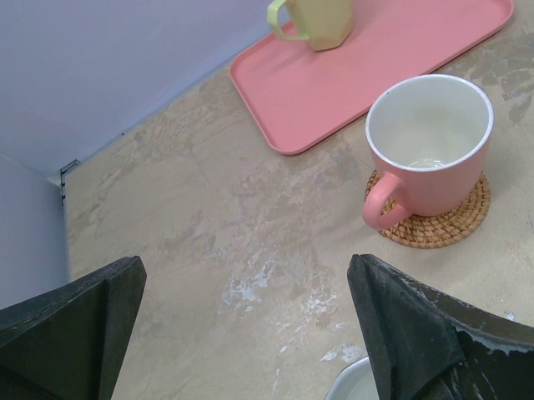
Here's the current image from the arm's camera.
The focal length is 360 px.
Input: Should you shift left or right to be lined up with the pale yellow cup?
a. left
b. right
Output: b. right
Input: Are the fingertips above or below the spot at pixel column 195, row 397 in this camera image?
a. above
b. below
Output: a. above
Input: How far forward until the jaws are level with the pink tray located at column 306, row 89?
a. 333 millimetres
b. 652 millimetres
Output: a. 333 millimetres
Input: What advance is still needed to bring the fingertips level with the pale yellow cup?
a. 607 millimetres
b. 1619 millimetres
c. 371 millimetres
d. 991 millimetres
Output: c. 371 millimetres
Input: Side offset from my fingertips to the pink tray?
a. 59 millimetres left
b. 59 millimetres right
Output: b. 59 millimetres right
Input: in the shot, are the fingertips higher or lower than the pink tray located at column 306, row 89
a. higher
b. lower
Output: b. lower
